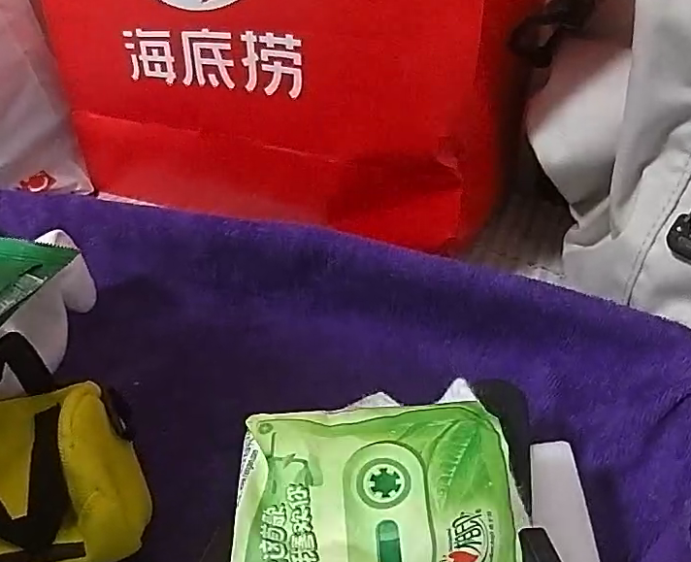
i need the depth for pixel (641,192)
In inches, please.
About 8.0 in.

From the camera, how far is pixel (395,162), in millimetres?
About 233 mm.

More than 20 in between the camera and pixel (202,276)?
No.

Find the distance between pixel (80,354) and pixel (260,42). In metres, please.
About 0.145 m.

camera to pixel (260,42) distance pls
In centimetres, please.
About 22.3 cm.

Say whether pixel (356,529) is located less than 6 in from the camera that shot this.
Yes.

